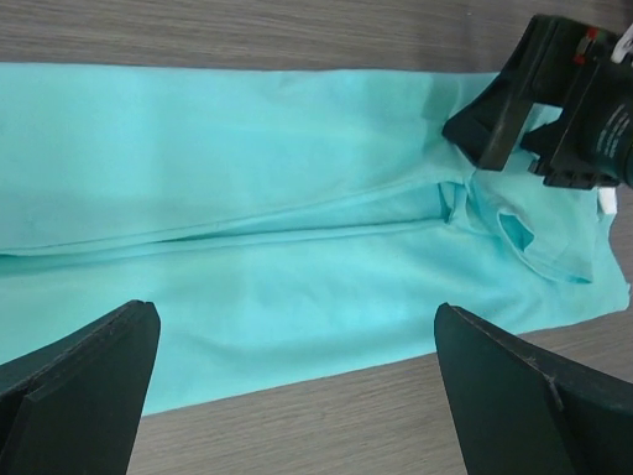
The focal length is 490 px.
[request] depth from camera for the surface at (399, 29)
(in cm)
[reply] 39.6 cm.
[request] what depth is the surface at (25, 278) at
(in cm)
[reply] 27.1 cm.
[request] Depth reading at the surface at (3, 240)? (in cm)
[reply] 26.9 cm.
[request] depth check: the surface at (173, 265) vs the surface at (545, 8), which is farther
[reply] The surface at (545, 8).
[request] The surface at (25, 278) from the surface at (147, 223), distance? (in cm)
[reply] 7.5 cm.
